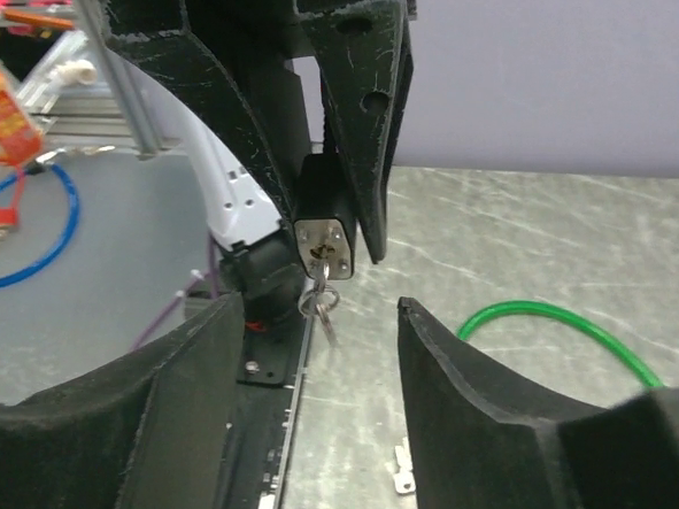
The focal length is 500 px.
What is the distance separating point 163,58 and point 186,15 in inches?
0.58

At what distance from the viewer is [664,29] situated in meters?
0.570

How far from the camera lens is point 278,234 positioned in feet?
1.505

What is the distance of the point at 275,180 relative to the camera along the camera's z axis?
163 millimetres

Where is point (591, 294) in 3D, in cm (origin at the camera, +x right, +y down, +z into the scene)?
(29.1, 4.6, 57.7)

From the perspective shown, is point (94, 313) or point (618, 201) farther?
point (618, 201)

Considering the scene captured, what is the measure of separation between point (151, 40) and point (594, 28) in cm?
62.2

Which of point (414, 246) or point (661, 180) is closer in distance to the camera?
point (414, 246)

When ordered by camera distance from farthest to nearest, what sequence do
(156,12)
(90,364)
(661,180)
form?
(661,180)
(90,364)
(156,12)

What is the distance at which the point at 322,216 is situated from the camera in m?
0.155

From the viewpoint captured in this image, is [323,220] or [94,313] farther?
[94,313]

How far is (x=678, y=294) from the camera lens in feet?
1.874

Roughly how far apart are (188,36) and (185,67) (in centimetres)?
1.4

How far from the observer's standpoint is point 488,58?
619 millimetres

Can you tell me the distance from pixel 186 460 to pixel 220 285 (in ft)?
1.611

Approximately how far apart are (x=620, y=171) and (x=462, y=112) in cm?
26.1

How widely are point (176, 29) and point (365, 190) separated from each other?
0.079 meters

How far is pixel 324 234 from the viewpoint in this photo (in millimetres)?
159

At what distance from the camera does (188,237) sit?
656 mm

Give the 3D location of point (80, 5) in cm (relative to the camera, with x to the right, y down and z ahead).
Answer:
(-30.9, -29.8, 58.3)

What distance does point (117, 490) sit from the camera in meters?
0.065

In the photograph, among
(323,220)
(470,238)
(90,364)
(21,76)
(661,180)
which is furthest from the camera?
(21,76)

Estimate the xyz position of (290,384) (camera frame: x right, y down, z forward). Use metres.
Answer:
(-0.052, 0.136, 0.524)
